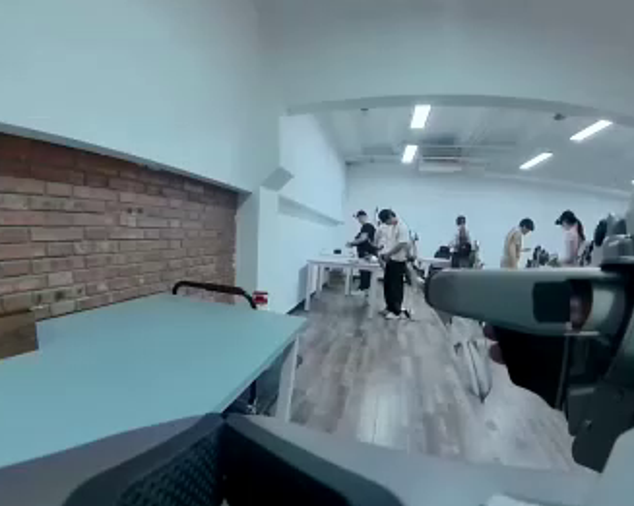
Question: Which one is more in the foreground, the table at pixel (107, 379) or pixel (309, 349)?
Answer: The table at pixel (107, 379) is nearer.

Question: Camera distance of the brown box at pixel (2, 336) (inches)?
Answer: That's 16.7 in.

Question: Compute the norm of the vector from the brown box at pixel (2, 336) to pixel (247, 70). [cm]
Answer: Estimated: 224.5 cm.

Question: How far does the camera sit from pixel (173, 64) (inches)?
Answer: 46.5 in, roughly.

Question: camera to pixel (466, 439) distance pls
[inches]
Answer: I'd say 61.3 in.

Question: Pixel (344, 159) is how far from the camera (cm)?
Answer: I'd say 628.0 cm.

